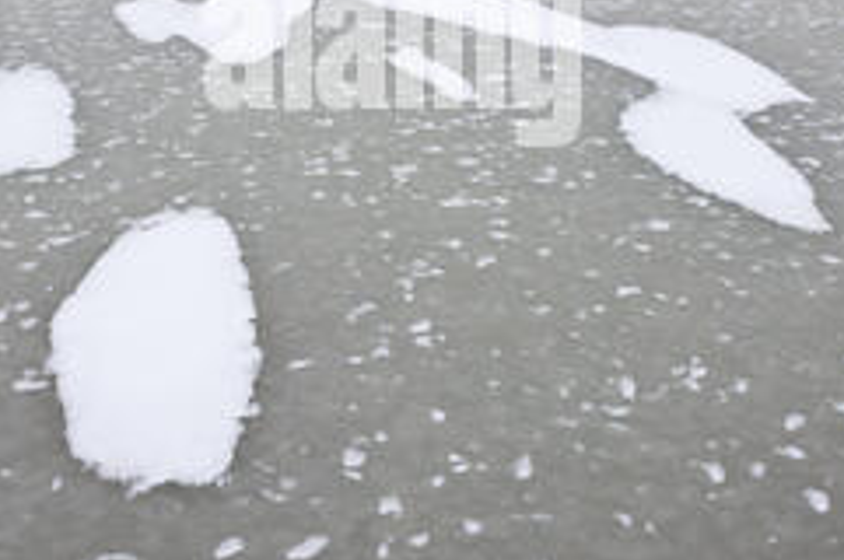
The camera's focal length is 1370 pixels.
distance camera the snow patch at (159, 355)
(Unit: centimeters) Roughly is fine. 309 centimeters.
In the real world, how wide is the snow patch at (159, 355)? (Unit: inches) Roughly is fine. Approximately 18 inches.
